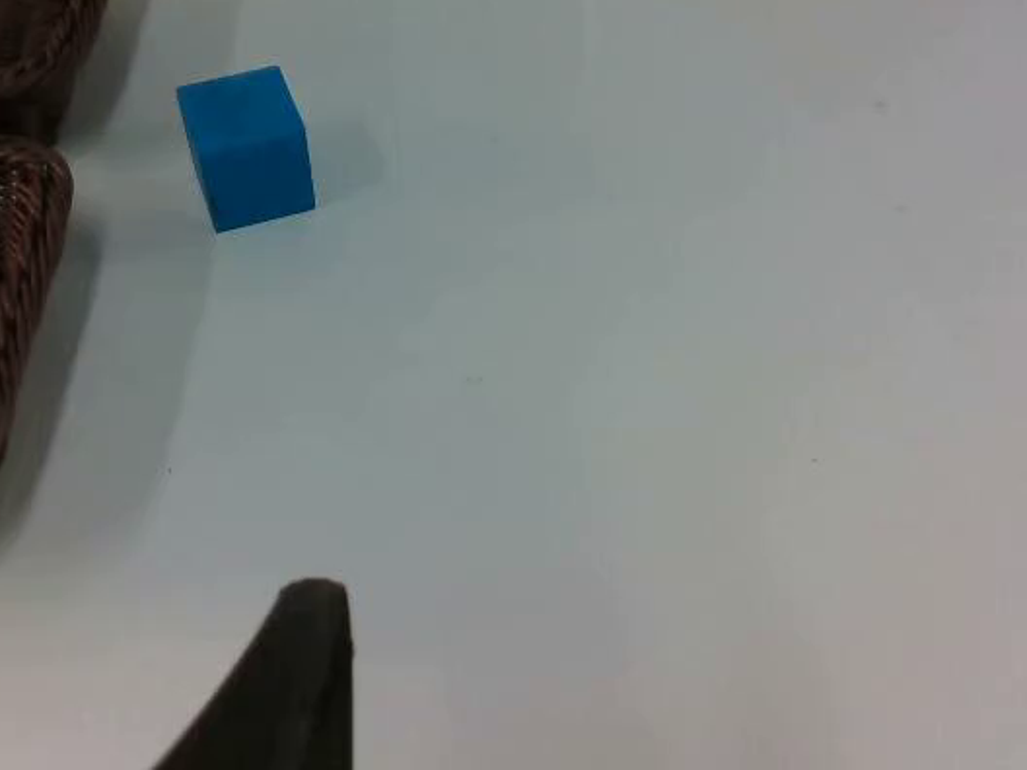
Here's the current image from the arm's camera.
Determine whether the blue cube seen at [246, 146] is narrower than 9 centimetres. Yes
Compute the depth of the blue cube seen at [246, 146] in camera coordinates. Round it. Approximately 52 centimetres.
